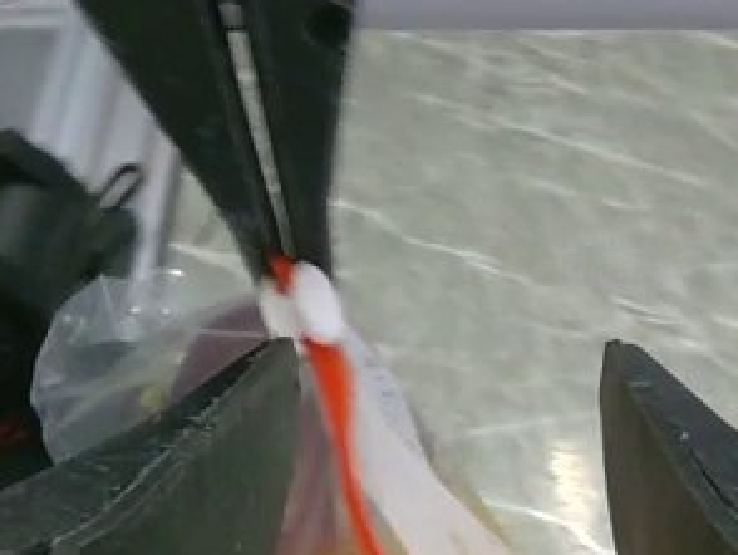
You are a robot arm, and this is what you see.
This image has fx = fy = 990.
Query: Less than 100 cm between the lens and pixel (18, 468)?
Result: yes
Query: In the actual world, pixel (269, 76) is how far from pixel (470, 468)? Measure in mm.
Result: I get 356 mm.
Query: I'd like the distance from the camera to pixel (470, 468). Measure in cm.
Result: The camera is 49.1 cm from pixel (470, 468).
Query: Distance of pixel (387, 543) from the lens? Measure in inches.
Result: 9.7 in from the camera.
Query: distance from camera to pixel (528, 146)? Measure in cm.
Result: The camera is 60.2 cm from pixel (528, 146).
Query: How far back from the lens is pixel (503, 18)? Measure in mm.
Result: I'd estimate 696 mm.
